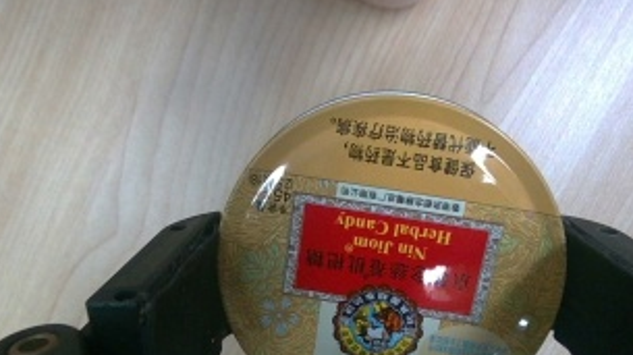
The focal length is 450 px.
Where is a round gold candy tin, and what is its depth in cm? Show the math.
Position in the image: (391, 246)
Opposite edges: (221, 258), (563, 258)
Size in pixels = 563 − 221 = 342 px
Real size ≈ 6.7 cm
Depth = focal length × real size ÷ size in pixels = 450 × 6.7 ÷ 342 = 8.8 cm
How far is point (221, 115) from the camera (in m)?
0.192
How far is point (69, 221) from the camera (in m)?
0.202
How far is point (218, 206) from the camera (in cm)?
19.7
